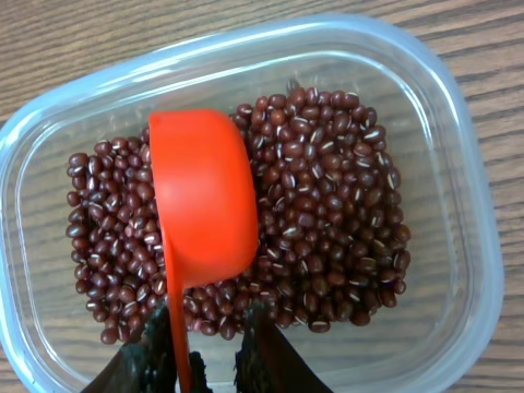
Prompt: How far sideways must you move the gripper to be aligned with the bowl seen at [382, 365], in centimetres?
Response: My estimate is 7.8 centimetres right.

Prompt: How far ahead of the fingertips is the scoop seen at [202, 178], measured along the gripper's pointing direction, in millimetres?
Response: The scoop seen at [202, 178] is 22 millimetres ahead.

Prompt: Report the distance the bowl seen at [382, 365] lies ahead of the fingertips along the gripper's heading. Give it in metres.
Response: About 0.045 metres along the axis.

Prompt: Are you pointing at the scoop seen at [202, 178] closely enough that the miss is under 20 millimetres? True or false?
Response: False

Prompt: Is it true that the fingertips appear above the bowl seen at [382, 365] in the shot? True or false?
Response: True.

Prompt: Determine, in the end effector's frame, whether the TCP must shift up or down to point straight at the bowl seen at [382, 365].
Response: Go down.

